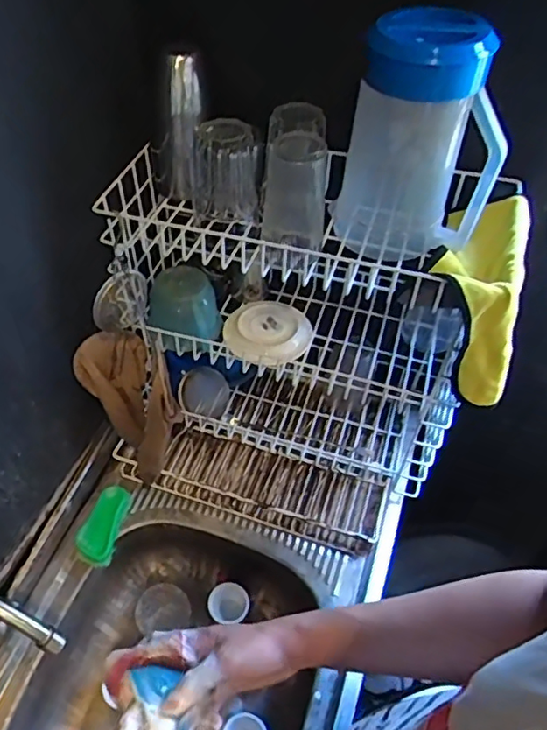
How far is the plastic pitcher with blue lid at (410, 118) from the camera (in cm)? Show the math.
Edges: (454, 9), (403, 260)
Actual size ~ 29.9 cm
Size in the image = sqrt((454 - 403)**2 + (260 - 9)**2) = 256 px
Focal length ~ 580 px
Depth = focal length * actual size / size in the image = 580 * 29.9 / 256 = 67.7 cm
